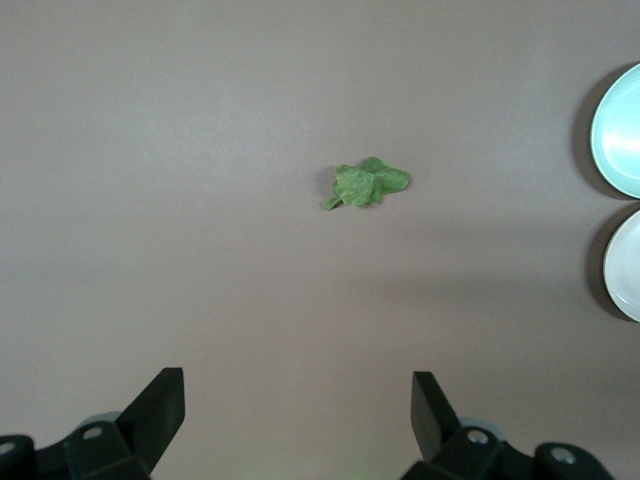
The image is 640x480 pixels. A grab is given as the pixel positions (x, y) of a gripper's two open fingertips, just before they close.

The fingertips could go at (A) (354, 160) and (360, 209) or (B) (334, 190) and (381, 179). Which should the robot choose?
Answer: A

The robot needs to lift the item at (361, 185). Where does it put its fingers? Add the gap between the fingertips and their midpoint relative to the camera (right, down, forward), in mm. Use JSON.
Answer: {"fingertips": [[361, 155], [365, 213]], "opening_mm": 88, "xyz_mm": [62, -91, 592]}

